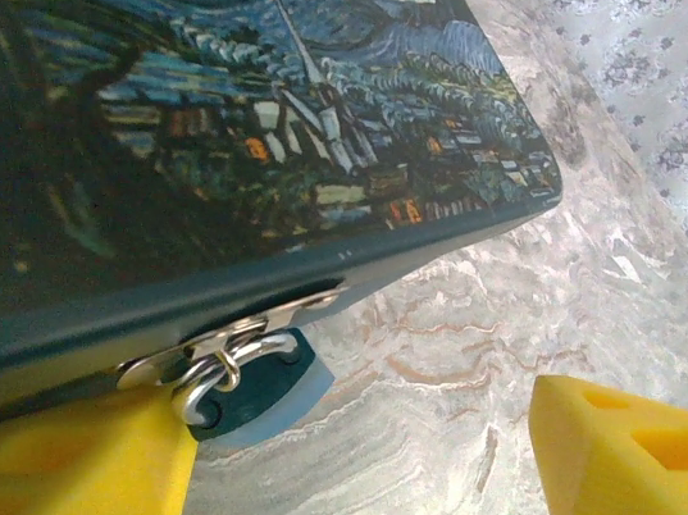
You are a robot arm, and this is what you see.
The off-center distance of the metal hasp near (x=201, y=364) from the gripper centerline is 2.6 cm to the left.
